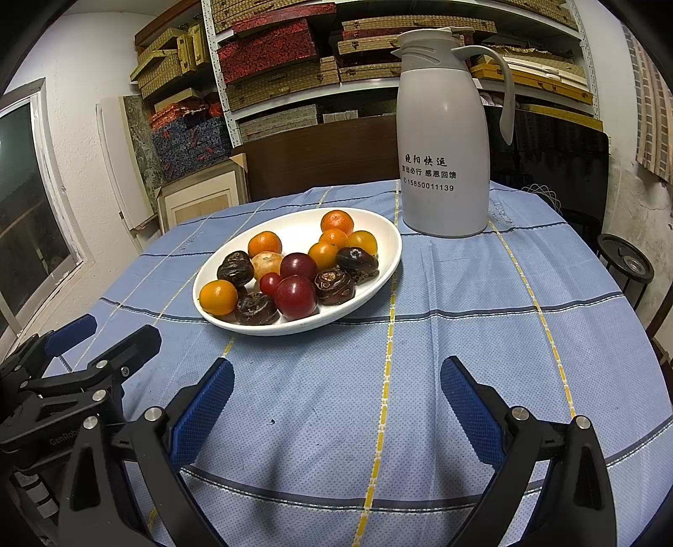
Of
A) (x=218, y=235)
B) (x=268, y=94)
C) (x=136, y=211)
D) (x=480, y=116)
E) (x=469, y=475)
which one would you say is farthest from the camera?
(x=136, y=211)

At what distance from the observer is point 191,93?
39.89 inches

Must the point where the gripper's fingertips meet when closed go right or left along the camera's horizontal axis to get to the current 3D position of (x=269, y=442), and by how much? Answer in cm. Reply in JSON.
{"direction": "left", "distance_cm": 5.1}

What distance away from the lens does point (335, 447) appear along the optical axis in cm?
15.3

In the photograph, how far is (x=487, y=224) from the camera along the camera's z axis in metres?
0.344

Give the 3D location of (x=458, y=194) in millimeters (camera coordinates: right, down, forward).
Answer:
(157, -120, 296)

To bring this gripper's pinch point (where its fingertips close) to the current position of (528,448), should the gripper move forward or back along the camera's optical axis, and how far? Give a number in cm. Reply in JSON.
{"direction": "back", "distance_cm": 8.1}

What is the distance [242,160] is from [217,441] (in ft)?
3.926

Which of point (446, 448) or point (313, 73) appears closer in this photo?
point (446, 448)

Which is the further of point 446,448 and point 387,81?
point 387,81

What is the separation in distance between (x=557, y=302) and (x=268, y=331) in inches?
11.30

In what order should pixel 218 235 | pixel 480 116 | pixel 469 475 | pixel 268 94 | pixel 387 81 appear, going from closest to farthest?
pixel 469 475
pixel 480 116
pixel 218 235
pixel 387 81
pixel 268 94

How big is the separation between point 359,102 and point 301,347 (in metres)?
1.173

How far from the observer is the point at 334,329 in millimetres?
243

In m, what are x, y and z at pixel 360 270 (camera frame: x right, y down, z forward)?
(0.022, -0.017, 0.260)

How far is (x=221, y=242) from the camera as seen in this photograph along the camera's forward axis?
469 mm

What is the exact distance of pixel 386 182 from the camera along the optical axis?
55.3cm

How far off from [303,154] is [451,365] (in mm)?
1152

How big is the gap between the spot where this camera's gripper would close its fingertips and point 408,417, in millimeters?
79

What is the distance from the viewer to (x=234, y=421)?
6.94 inches

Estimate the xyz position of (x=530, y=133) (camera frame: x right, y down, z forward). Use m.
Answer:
(0.828, -0.661, 0.735)

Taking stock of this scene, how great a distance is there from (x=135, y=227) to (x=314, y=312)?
1.486 metres

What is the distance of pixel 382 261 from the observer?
28.8 centimetres

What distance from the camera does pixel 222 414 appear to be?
18.2cm

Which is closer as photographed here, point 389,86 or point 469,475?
point 469,475

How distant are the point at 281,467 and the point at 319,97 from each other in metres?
1.283

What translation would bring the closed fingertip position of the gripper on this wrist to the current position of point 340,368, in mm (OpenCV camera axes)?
(1, 31, 77)
